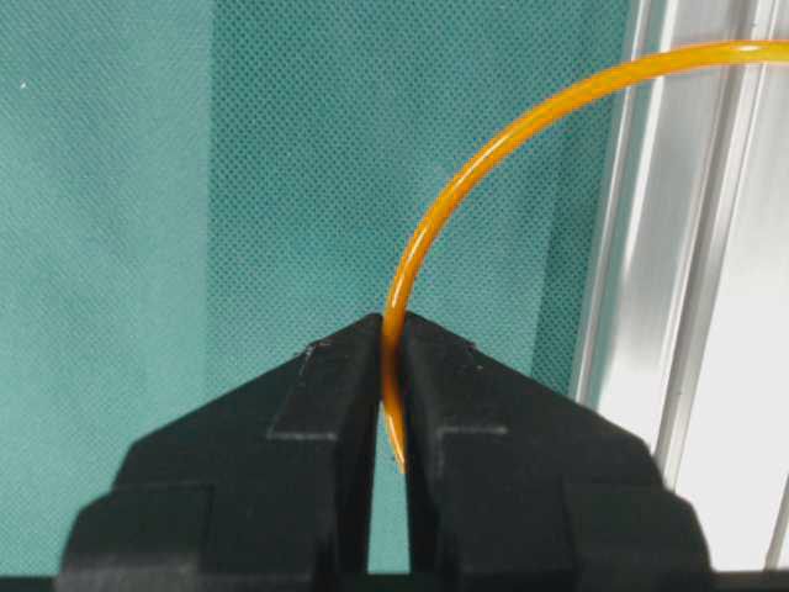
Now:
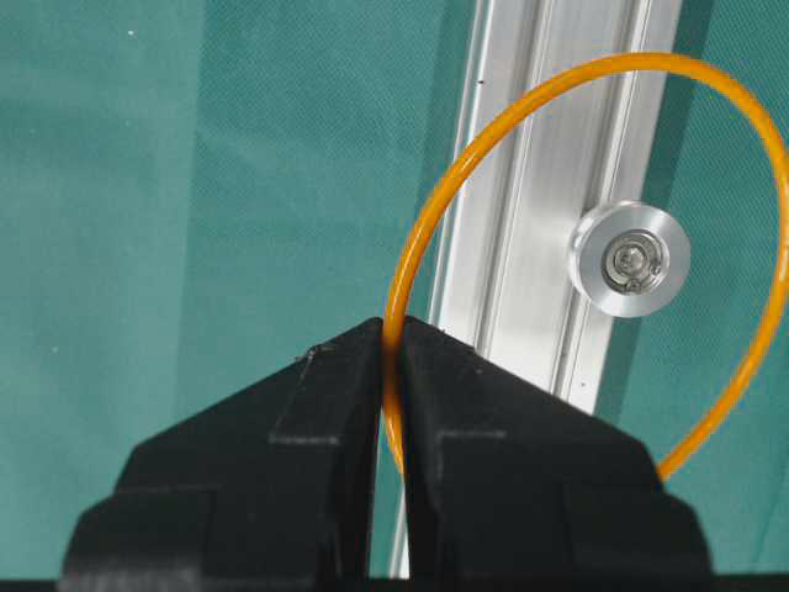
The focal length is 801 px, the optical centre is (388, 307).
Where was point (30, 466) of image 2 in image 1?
[17, 304]
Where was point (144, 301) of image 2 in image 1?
[171, 19]
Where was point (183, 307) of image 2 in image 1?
[231, 28]
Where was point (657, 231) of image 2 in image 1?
out of view
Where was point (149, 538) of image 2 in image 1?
on the gripper
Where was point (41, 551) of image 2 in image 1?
[41, 440]
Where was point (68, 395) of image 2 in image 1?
[64, 186]
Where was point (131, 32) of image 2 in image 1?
out of view
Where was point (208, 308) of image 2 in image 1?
[272, 29]
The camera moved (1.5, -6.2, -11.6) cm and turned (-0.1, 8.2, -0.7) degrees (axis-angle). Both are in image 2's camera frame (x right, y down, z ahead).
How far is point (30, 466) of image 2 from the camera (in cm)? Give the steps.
Same point in image 1: (17, 304)
Lens distortion: small
Without the rotation = (17, 304) rotated by (0.1, -8.2, 0.7) degrees = (-133, 297)
Disparity in y = 297 - 466 = -169 px
Pixels from centre = 297 - 307 = -10 px
Depth = (focal length * move down - pixels from centre * move ahead) / disparity = (801 * (-6.2) - (-10) * (-11.6)) / (-169) = (-4966.2 - 116) / (-169) = -5082.2 / (-169) = 30.1 cm
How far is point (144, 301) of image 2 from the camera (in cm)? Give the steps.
Same point in image 1: (171, 19)
Lens distortion: small
Without the rotation = (171, 19) rotated by (0.1, -8.2, 0.7) degrees = (46, -1)
Disparity in y = -1 - 301 = -302 px
Pixels from centre = -1 - 307 = -308 px
Depth = (focal length * move down - pixels from centre * move ahead) / disparity = (801 * (-6.2) - (-308) * (-11.6)) / (-302) = (-4966.2 - 3572.8) / (-302) = -8539 / (-302) = 28.3 cm
